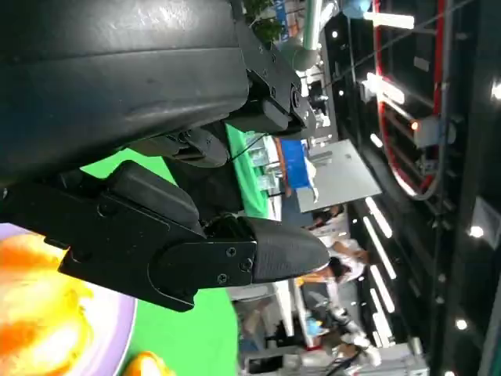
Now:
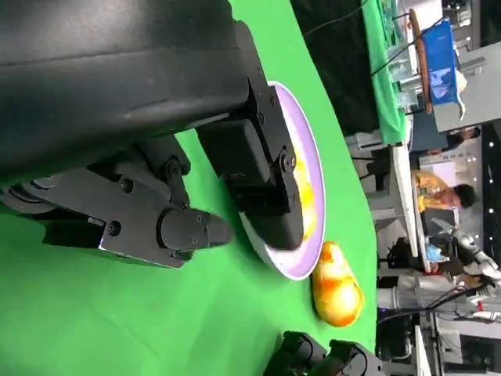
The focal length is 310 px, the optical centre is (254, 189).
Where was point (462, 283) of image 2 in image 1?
[340, 354]
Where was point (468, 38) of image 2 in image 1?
[330, 135]
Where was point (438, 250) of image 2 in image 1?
[318, 322]
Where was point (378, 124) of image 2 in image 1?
[242, 203]
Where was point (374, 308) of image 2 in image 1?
out of view
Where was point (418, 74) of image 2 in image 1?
[277, 162]
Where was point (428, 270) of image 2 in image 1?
[310, 345]
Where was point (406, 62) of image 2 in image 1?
[262, 149]
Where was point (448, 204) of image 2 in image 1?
[322, 276]
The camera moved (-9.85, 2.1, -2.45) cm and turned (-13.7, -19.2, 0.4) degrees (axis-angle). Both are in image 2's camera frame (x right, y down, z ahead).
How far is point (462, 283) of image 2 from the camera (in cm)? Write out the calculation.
Match in image 1: (340, 354)
Lens distortion: small
Without the rotation = (340, 354) rotated by (13.7, 19.2, -0.4) degrees = (454, 285)
Shift in x = 454 − 462 = -8 px, too small to triangulate
Depth by eye ≈ 247.1 cm
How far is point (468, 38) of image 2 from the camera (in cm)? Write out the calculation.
Match in image 1: (330, 135)
Lens distortion: small
Without the rotation = (330, 135) rotated by (13.7, 19.2, -0.4) degrees = (468, 35)
Shift in y = 35 − 38 = -3 px, too small to triangulate
Depth by eye ≈ 505.1 cm
